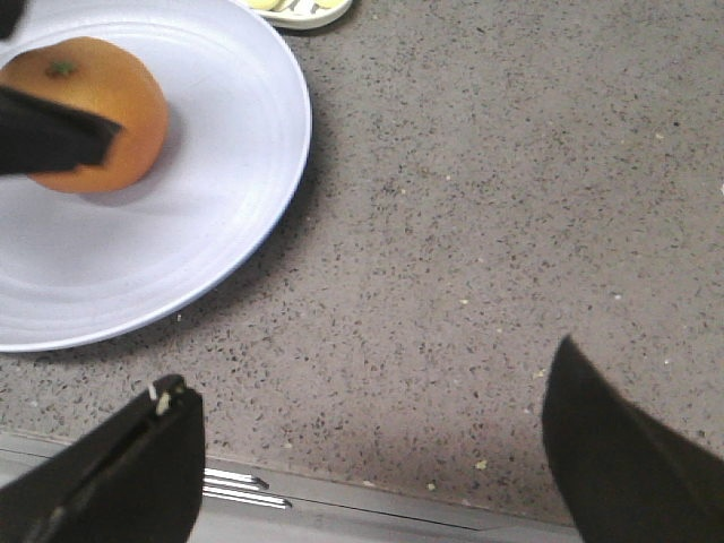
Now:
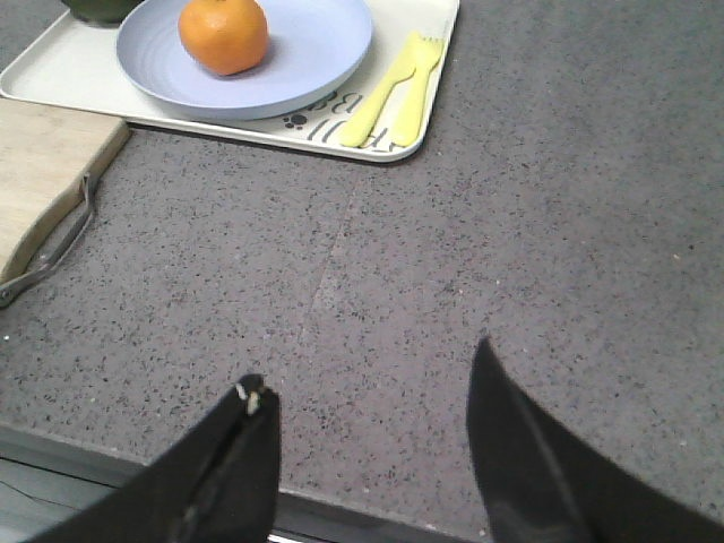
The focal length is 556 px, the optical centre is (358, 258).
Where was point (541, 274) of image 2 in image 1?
[500, 165]
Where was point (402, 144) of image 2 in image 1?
[325, 5]
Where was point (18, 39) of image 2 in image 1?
out of view
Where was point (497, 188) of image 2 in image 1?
[446, 60]
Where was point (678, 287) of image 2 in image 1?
[661, 174]
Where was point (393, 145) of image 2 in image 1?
[315, 7]
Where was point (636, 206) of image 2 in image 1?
[613, 77]
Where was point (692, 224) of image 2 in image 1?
[678, 96]
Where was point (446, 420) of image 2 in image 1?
[386, 351]
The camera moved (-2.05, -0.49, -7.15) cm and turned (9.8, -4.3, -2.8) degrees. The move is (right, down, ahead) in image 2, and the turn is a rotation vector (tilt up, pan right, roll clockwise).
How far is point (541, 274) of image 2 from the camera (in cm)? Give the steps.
In image 1: (500, 165)
Lens distortion: small
Corrected for the turn = (500, 165) rotated by (-9.8, 4.3, 2.8) degrees = (545, 268)
Disparity in y = 268 - 274 = -6 px, too small to triangulate
Depth ≈ 36.7 cm
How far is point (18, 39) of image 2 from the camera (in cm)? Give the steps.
In image 1: out of view, so can't triangulate
Depth ≈ 54.5 cm
